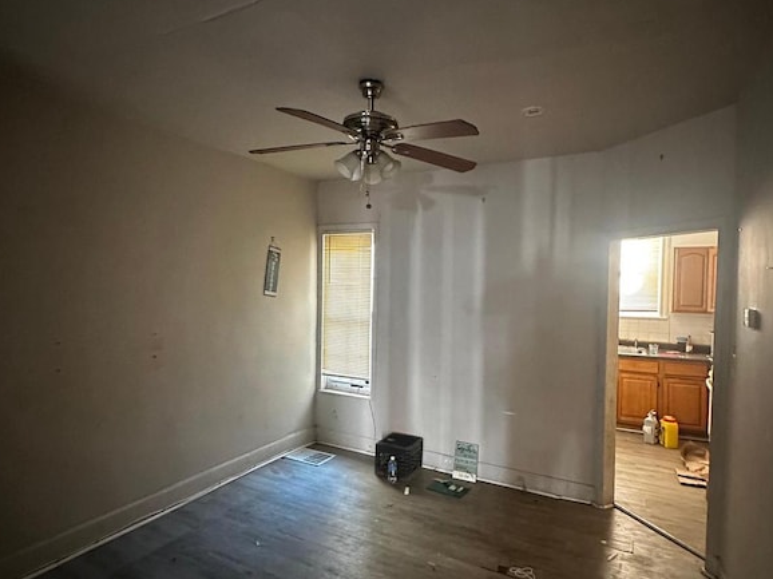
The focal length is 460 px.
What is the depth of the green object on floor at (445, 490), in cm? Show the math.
Endpoints: (429, 483), (469, 492)
Actual size ≈ 34.1 cm
Size in pixels = sqrt((469 - 429)^2 + (492 - 483)^2) = 41 px
Depth = focal length * actual size / size in pixels = 460 * 34.1 / 41 = 382.6 cm
